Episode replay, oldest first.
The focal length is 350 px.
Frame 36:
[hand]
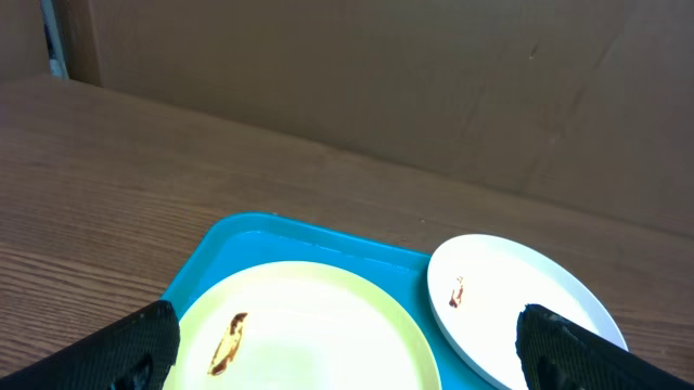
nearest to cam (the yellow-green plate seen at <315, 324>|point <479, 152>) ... the yellow-green plate seen at <315, 324>
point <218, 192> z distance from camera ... 16.6 inches
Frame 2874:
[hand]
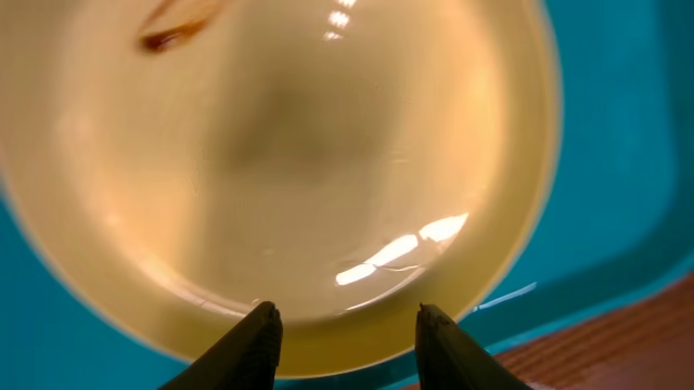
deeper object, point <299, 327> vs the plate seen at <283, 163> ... point <299, 327>
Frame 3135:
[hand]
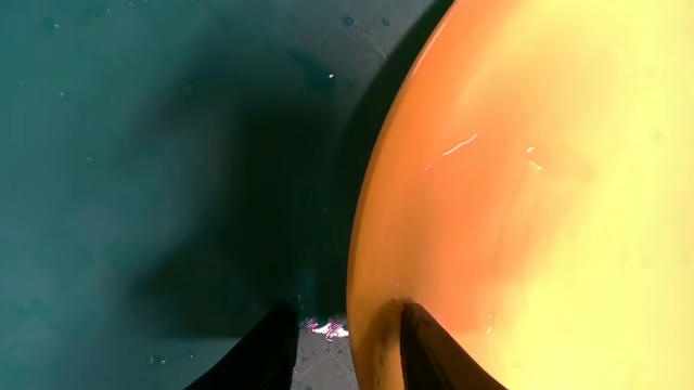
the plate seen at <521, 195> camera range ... 3.6 inches
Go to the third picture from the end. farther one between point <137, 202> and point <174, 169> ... point <174, 169>
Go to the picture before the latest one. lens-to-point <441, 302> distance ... 6.2 inches
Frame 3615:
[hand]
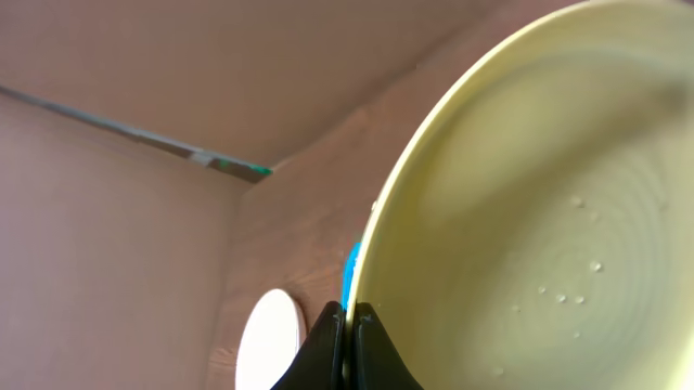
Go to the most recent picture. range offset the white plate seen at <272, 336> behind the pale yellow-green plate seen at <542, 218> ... 17.5 inches
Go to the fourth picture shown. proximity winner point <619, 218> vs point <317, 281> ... point <619, 218>
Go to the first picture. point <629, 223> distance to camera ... 25.1 inches
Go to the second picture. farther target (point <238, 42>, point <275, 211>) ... point <275, 211>
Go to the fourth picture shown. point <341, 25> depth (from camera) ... 17.2 inches
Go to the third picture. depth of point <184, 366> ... 3.9 inches
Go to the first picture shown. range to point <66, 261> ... 11.3 inches
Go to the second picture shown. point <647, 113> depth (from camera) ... 5.5 inches
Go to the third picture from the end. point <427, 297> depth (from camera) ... 6.1 inches
